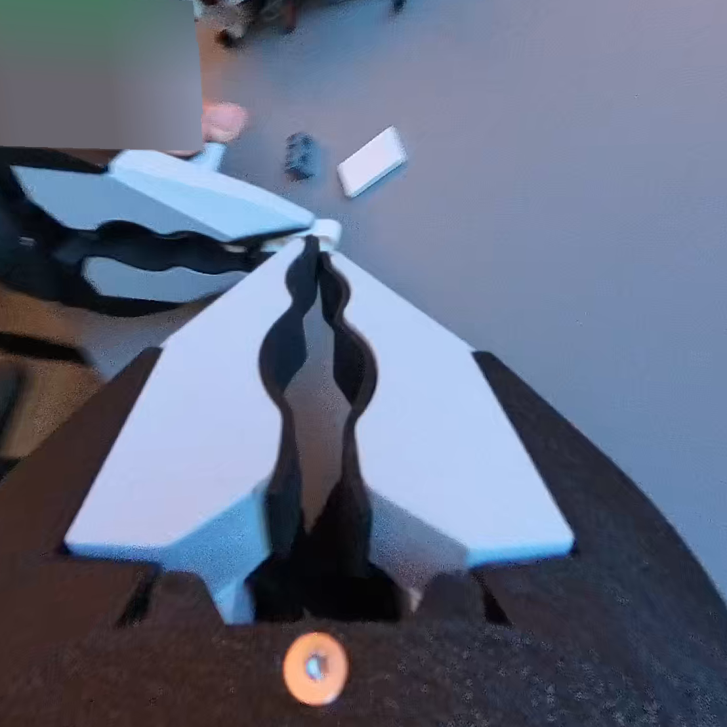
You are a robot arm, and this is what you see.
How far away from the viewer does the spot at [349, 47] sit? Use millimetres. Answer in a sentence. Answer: In this image, the depth of the spot at [349, 47] is roughly 211 mm.
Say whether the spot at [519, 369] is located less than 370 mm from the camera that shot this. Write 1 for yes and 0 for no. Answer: 1
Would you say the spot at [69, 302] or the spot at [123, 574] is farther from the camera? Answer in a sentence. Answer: Out of the spot at [69, 302] and the spot at [123, 574], the one further from the camera is the spot at [69, 302].
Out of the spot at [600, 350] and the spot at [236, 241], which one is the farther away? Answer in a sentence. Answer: Comparing the spot at [600, 350] with the spot at [236, 241], the object at greater depth is the spot at [236, 241].
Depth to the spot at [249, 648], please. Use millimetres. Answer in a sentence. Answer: Along the camera's viewing axis, the spot at [249, 648] is 54 mm out.
